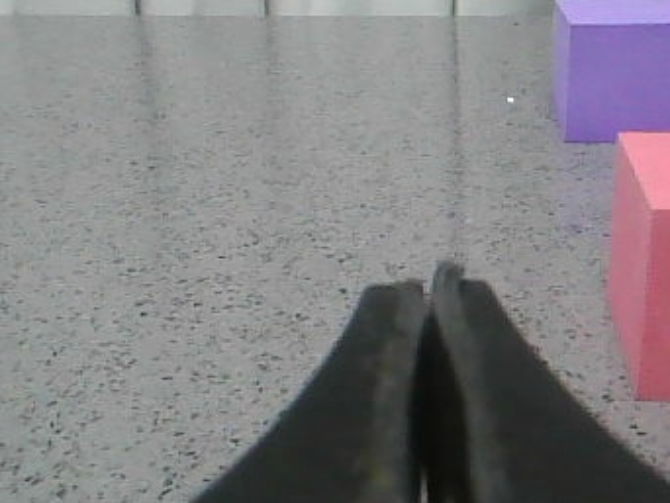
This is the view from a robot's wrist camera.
1. More than 90 centimetres between the camera and the spot at <365, 233>? Yes or no?
no
2. Any purple cube in view? Yes or no?
yes
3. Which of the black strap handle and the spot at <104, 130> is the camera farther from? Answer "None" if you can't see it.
None
4. how far behind the spot at <653, 6>, depth-wise, is the spot at <98, 36>? Round it. Write numbers in words.
twenty-three centimetres
